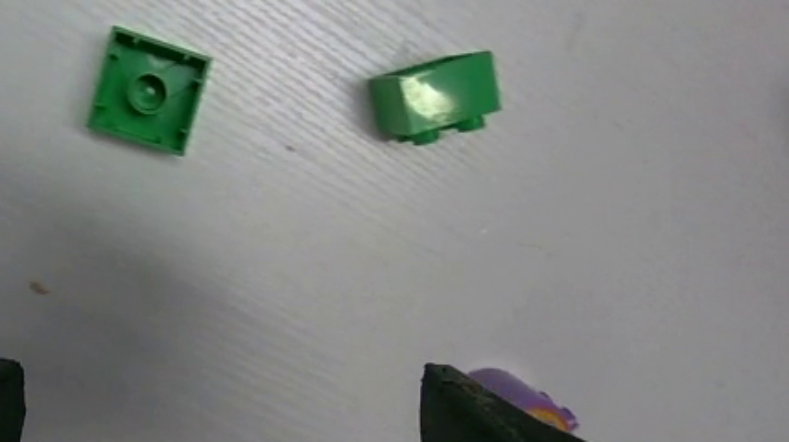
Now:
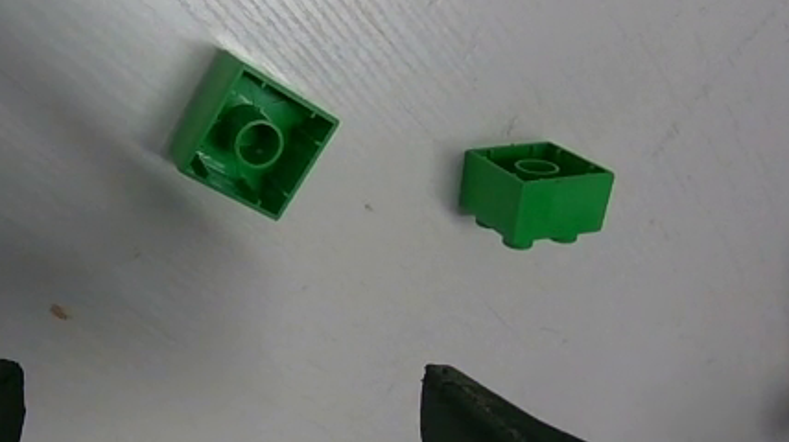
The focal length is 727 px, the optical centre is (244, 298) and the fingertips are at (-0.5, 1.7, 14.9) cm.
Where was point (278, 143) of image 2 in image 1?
[164, 88]
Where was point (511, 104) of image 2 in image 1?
[396, 28]
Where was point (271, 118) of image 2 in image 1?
[153, 69]
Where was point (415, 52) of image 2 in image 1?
[288, 2]
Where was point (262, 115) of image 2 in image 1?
[145, 68]
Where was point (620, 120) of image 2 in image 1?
[518, 22]
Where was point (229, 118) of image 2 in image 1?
[117, 79]
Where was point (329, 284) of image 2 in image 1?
[272, 226]
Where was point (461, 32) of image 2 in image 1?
out of view
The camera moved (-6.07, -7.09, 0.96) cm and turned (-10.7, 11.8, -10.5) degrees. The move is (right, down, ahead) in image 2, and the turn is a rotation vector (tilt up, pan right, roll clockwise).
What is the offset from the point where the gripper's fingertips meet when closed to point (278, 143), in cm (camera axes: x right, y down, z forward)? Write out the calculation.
In image 1: (164, 88)
Lens distortion: small
Without the rotation = (164, 88) rotated by (10.7, -11.8, 10.5) degrees = (53, -109)
Shift in y = -109 − 143 = -252 px
Pixels from centre = -109 − 298 = -407 px
Depth = (focal length × move down − pixels from centre × move ahead) / shift = (727 × (-7.09) − (-407) × 0.96) / (-252) = (-5154.43 − (-390.72)) / (-252) = -4763.71 / (-252) = 18.9 cm
Right of the camera = (x − centre x) × depth / focal length = (278 − 244) × 18.9 / 727 = 0.9 cm
Down from the camera = (y − centre y) × depth / focal length = (143 − 298) × 18.9 / 727 = -4.0 cm
Offset = (right, down, depth) − fingertips = (0.9, -4.0, 18.9) − (-0.5, 1.7, 14.9) = (1.4, -5.7, 4.0) cm
Between the fingers? no
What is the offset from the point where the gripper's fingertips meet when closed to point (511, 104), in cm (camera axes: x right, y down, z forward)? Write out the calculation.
In image 1: (396, 28)
Lens distortion: small
Without the rotation = (396, 28) rotated by (10.7, -11.8, 10.5) degrees = (313, -107)
Shift in y = -107 − 104 = -211 px
Pixels from centre = -107 − 298 = -405 px
Depth = (focal length × move down − pixels from centre × move ahead) / shift = (727 × (-7.09) − (-405) × 0.96) / (-211) = (-5154.43 − (-388.8)) / (-211) = -4765.63 / (-211) = 22.6 cm
Right of the camera = (x − centre x) × depth / focal length = (511 − 244) × 22.6 / 727 = 8.3 cm
Down from the camera = (y − centre y) × depth / focal length = (104 − 298) × 22.6 / 727 = -6.0 cm
Offset = (right, down, depth) − fingertips = (8.3, -6.0, 22.6) − (-0.5, 1.7, 14.9) = (8.8, -7.7, 7.7) cm
Between the fingers? no
